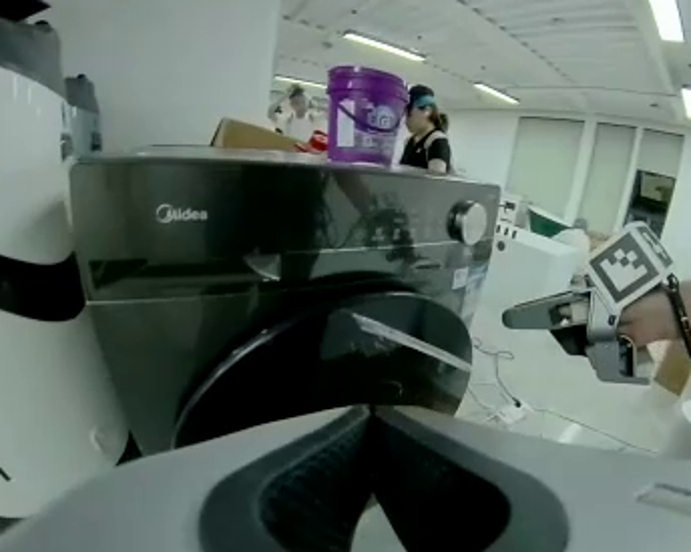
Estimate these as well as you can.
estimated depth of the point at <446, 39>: 122 inches
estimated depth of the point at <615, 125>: 147 inches
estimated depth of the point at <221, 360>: 13 inches
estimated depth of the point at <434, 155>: 58 inches
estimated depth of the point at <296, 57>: 166 inches
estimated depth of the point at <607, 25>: 68 inches
